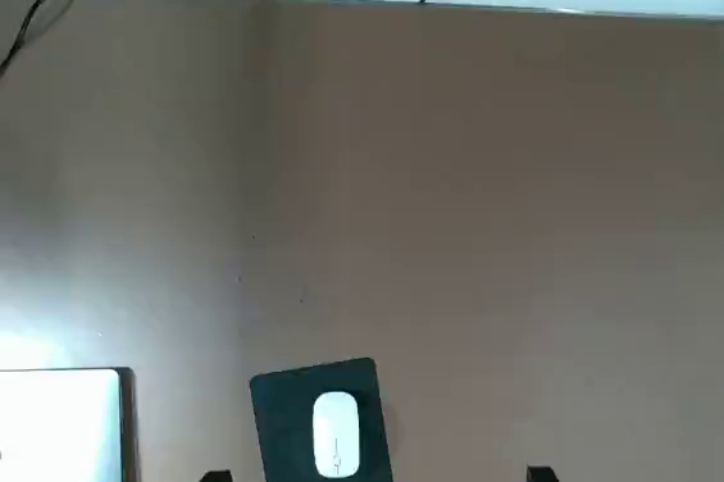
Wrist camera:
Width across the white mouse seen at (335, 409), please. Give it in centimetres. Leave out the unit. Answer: 5.7
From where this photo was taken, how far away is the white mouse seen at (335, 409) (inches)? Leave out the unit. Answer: 24.2
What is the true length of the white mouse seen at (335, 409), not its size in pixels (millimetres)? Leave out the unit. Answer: 107
